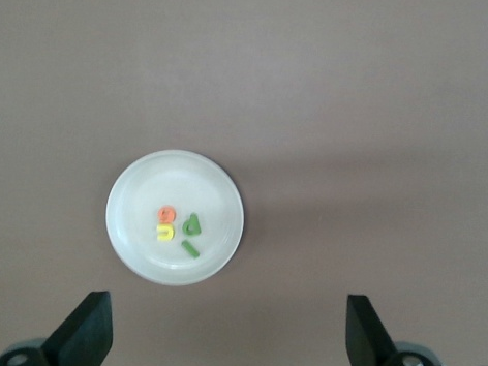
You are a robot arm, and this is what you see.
fingertip-to-green bar lateral offset (mm): left: 93
remaining stroke from the gripper tips to the green bar (mm): 422
